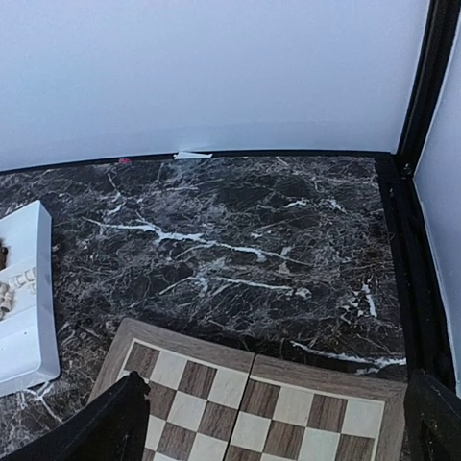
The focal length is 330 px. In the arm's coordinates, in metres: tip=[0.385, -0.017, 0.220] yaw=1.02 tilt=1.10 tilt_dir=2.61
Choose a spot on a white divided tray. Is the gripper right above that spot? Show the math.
White divided tray: pixel (16, 348)
Spot straight below the gripper: (284, 428)
Offset right in the picture ≈ -0.330 m
Offset up in the picture ≈ 0.052 m
Picture right, in the arm's axes = (cos(yaw), sin(yaw)) = (cos(1.02), sin(1.02)) = (0.523, 0.852)
Picture up, in the arm's axes = (-sin(yaw), cos(yaw)) = (-0.852, 0.523)
Move = offset right × picture right + offset up × picture up = -0.330 × (0.523, 0.852) + 0.052 × (-0.852, 0.523) = (-0.217, -0.254) m
Target = tip + move = (0.385, -0.017) + (-0.217, -0.254) = (0.168, -0.271) m
Distance to move = √((-0.217)² + (-0.254)²) = 0.334 m
Lined up (within 0.02 m)? 0.334 ≥ 0.02, so no
